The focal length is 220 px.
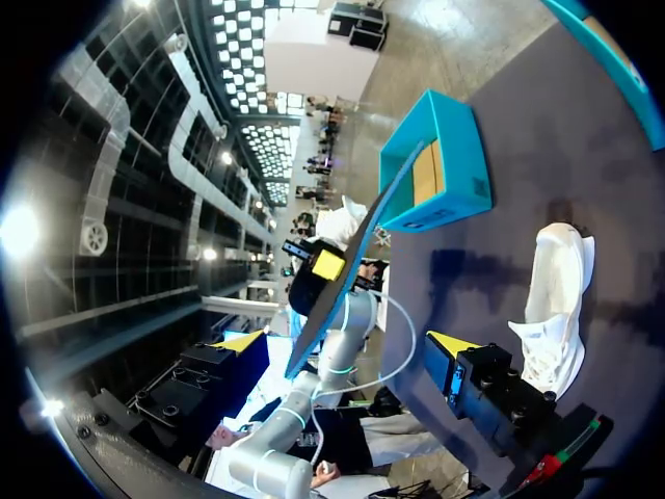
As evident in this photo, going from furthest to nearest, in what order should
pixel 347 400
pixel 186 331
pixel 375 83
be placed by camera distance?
pixel 186 331 > pixel 375 83 > pixel 347 400

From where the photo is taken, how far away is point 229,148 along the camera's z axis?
20.146 ft

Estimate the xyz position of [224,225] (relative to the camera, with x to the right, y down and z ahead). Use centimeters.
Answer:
(-445.7, -111.4, 704.0)

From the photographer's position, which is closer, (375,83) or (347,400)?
(347,400)

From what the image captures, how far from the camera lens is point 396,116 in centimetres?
282.1

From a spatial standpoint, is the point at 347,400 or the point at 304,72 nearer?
the point at 347,400

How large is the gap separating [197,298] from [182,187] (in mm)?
3524

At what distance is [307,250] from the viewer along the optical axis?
0.973ft

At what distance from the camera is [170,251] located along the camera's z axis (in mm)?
4507

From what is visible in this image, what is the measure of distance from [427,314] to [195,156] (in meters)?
6.845

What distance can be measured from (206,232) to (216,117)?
380.8 centimetres

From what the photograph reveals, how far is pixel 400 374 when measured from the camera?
0.745 m

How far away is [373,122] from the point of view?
388.8 cm

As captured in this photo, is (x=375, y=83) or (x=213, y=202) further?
(x=213, y=202)

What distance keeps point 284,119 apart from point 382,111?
182.23 inches

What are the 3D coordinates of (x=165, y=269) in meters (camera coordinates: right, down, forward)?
(-4.836, 0.375, 4.339)

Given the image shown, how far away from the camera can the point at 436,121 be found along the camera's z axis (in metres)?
0.383

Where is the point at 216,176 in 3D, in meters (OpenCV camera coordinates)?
(-4.361, -2.651, 6.022)

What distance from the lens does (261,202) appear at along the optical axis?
25.039 feet

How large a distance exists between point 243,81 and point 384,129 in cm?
486.2

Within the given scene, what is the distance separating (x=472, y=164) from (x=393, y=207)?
14.28 inches

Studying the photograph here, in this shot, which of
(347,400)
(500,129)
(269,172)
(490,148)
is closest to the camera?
(500,129)

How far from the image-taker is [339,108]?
561.0 centimetres
